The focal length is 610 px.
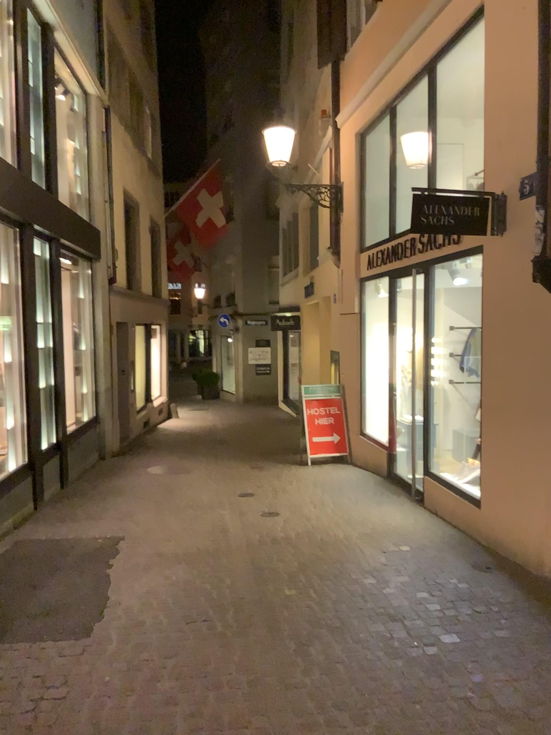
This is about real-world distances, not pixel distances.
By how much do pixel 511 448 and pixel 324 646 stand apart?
86.4 inches

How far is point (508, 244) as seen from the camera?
4.53m

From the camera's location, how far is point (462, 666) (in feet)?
9.96

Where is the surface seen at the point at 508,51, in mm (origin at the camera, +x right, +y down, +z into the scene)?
(1669, -2197, 4359)

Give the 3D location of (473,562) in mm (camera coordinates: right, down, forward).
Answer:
(1489, 1519, 4562)

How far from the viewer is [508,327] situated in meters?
4.61

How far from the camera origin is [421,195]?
4.51m

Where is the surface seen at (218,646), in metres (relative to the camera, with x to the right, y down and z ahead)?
(-0.31, 1.56, 3.33)

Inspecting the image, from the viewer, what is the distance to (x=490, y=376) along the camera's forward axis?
4.76m

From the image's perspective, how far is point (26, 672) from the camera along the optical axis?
10.0 feet

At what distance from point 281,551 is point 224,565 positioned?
534 mm

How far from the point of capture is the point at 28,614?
12.2 feet

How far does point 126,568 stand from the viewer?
4512 mm

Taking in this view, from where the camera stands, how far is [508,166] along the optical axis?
14.6 ft

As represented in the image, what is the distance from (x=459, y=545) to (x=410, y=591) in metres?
1.13

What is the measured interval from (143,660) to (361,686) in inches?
44.6
